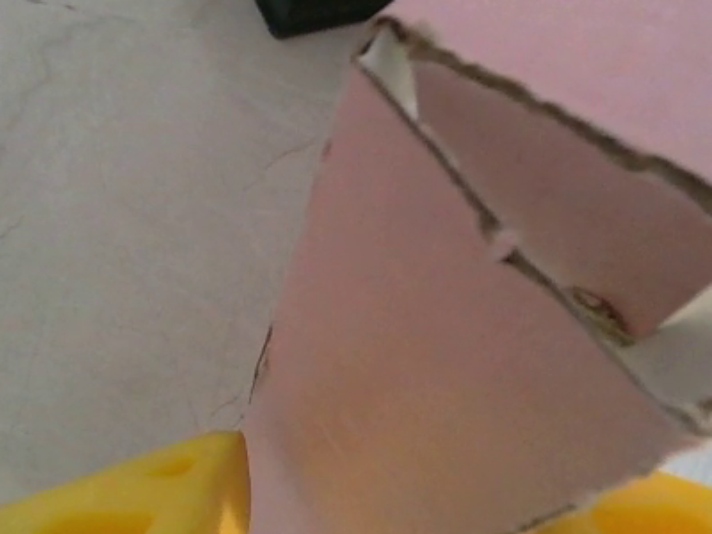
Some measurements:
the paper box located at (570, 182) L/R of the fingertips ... right
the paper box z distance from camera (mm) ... 47
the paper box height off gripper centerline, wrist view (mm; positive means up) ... +53
